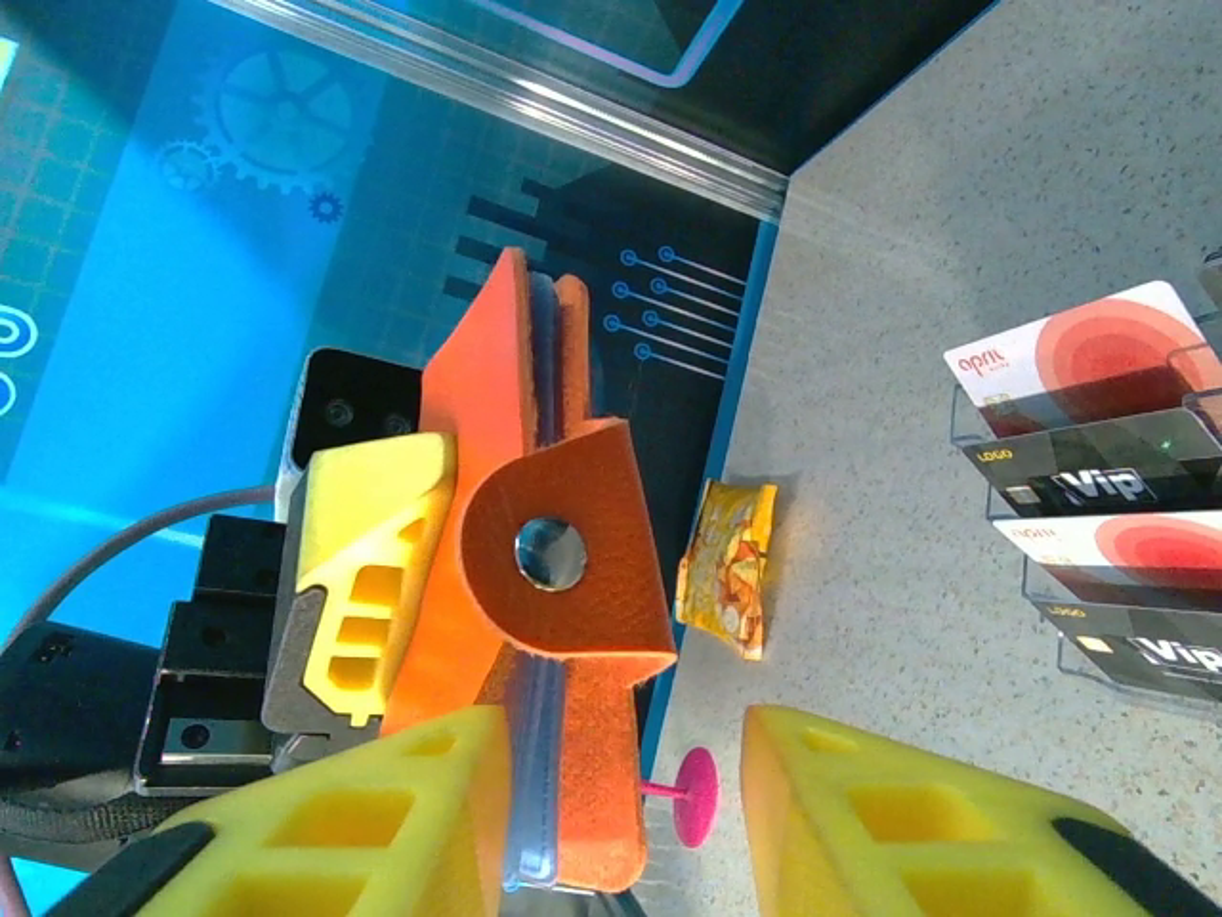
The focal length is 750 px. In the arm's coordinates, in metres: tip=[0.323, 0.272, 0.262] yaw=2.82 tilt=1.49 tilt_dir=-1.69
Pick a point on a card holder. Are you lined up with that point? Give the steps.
Card holder: at (558, 554)
Where the gripper would land if lowered vertically: right of the picture
Error right in the picture ≈ 0.008 m, after correcting for the viewing angle (in raw pixels, the point is left of the landing spot)
Error up in the picture ≈ 0.022 m
Picture right, in the arm's axes = (cos(yaw), sin(yaw)) = (cos(2.82), sin(2.82)) = (-0.949, 0.316)
Picture up, in the arm's axes = (-sin(yaw), cos(yaw)) = (-0.316, -0.949)
Move = error right × picture right + error up × picture up = 0.008 × (-0.949, 0.316) + 0.022 × (-0.316, -0.949) = (-0.015, -0.018) m
Target = tip + move = (0.323, 0.272) + (-0.015, -0.018) = (0.308, 0.254) m
Length of the move = √((-0.015)² + (-0.018)²) = 0.023 m
Lined up (within 0.02 m)? 0.023 ≥ 0.02, so no
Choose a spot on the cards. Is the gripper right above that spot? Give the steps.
Cards: at (1098, 480)
Where the gripper would land if lowered vertically: right of the picture
Error right in the picture ≈ -0.007 m
Error up in the picture ≈ 0.137 m
Picture right, in the arm's axes = (cos(yaw), sin(yaw)) = (cos(2.82), sin(2.82)) = (-0.949, 0.316)
Picture up, in the arm's axes = (-sin(yaw), cos(yaw)) = (-0.316, -0.949)
Move = error right × picture right + error up × picture up = -0.007 × (-0.949, 0.316) + 0.137 × (-0.316, -0.949) = (-0.037, -0.132) m
Target = tip + move = (0.323, 0.272) + (-0.037, -0.132) = (0.286, 0.140) m
Length of the move = √((-0.037)² + (-0.132)²) = 0.137 m
Lined up (within 0.02 m)? 0.137 ≥ 0.02, so no
